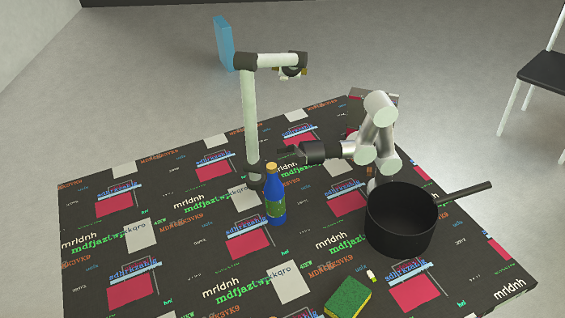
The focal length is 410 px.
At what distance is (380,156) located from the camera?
47.30 inches

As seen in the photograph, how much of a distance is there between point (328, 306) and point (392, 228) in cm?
33.4

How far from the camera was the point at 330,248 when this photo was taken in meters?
1.204

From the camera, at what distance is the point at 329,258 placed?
1.179m

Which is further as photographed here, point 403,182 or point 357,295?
point 403,182

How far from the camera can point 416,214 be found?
1270 millimetres

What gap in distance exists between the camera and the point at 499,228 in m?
2.119

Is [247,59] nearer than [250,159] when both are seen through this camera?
Yes

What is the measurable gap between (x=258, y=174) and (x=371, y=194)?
0.375m

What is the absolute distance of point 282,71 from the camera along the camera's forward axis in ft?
4.584

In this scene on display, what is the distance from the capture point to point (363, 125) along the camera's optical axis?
3.727 feet

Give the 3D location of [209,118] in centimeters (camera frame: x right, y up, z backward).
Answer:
(-52.3, 29.0, -293.3)

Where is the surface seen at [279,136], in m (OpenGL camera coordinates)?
(-0.010, 0.088, -1.583)

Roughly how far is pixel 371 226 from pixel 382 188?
0.457ft

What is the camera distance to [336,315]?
3.375ft

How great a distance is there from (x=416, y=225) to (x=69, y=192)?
115.6 cm

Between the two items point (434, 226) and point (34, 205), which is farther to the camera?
point (34, 205)
